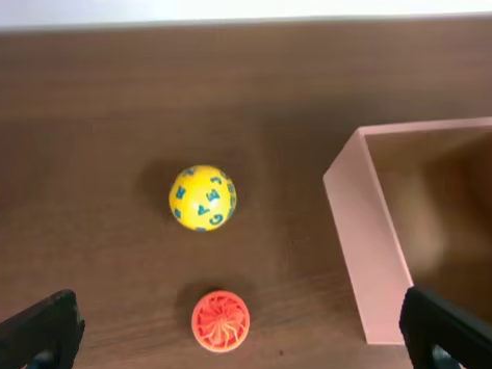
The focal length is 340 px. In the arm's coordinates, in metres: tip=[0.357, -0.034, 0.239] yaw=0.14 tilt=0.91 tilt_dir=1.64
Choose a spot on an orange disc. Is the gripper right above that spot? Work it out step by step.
Orange disc: pixel (221, 319)
Spot straight below the gripper: (220, 336)
Gap right in the picture: about 0.000 m
Gap up in the picture: about 0.013 m
Picture right, in the arm's axes = (cos(yaw), sin(yaw)) = (cos(0.14), sin(0.14)) = (0.990, 0.140)
Picture up, in the arm's axes = (-sin(yaw), cos(yaw)) = (-0.140, 0.990)
Move = gap right * picture right + gap up * picture up = 0.000 * (0.990, 0.140) + 0.013 * (-0.140, 0.990) = (-0.002, 0.013) m
Goal = tip + move = (0.357, -0.034) + (-0.002, 0.013) = (0.355, -0.021) m
Length of the move = sqrt((-0.002)^2 + 0.013^2) = 0.013 m
Lined up (within 0.02 m)? 0.013 < 0.02, so yes
